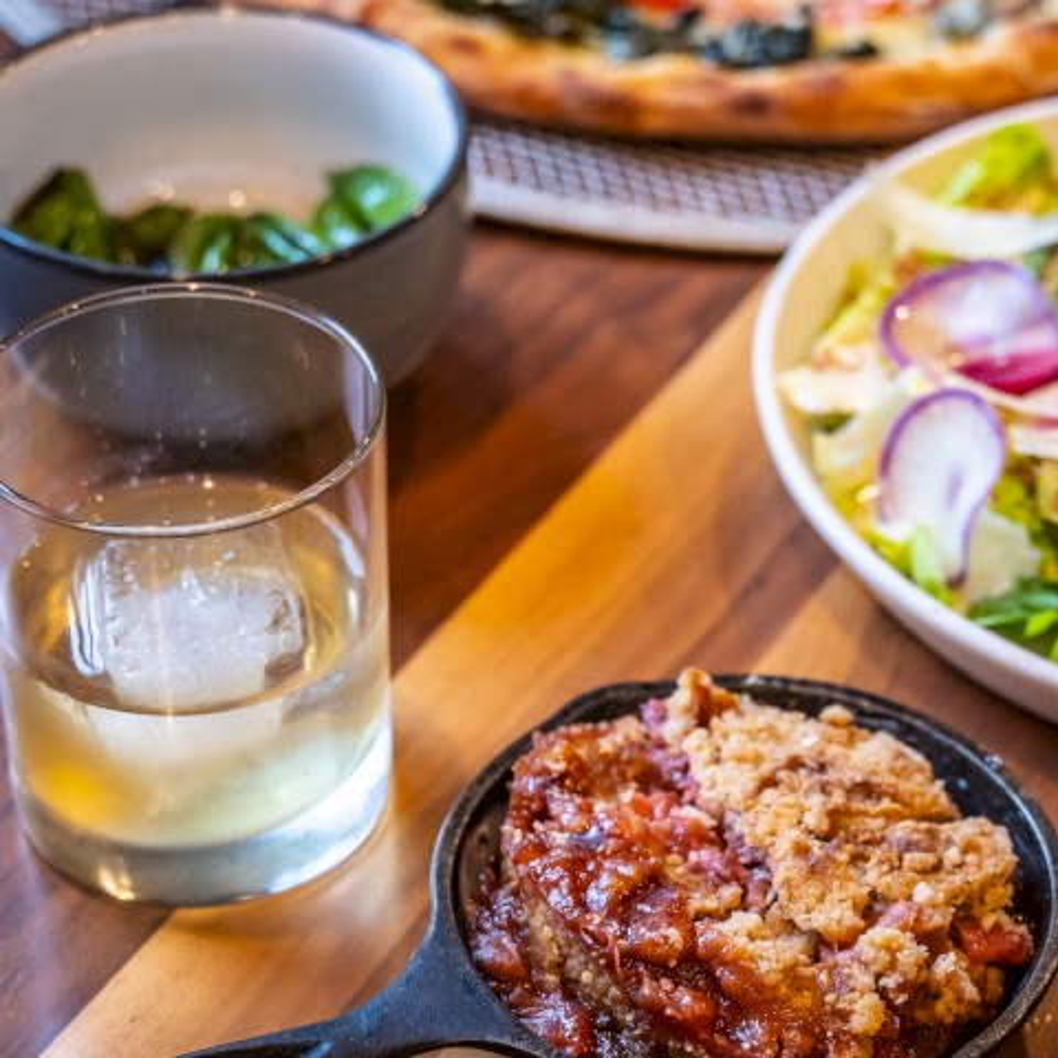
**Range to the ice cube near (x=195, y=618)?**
approx. 24.0in

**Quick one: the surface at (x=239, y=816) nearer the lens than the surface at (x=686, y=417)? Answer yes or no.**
yes

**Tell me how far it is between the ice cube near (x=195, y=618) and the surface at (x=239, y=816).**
approx. 1.8in

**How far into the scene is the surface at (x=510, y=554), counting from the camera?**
approx. 28.9in

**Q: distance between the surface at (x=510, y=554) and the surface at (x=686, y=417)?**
approx. 3.1in

